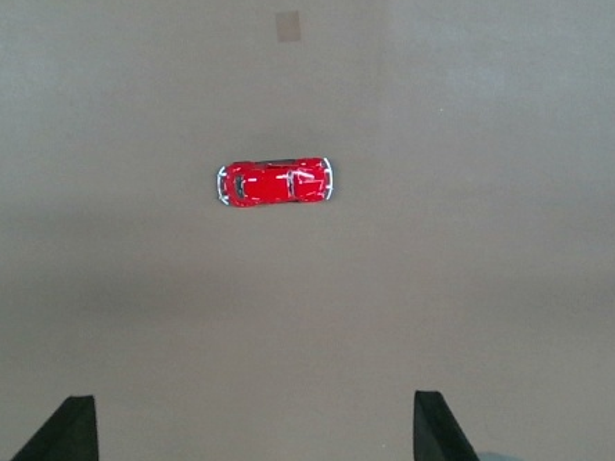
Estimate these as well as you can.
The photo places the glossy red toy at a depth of 53.6 centimeters.
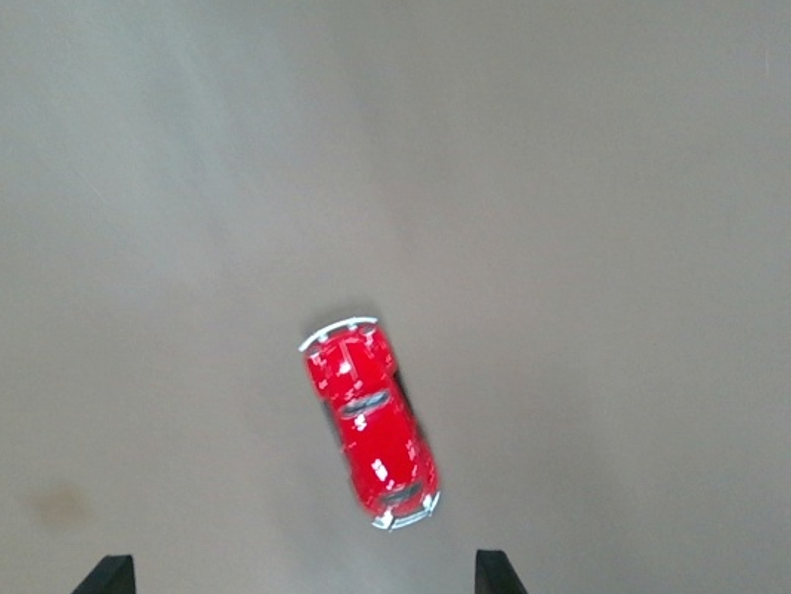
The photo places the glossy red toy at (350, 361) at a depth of 30.2 centimeters.
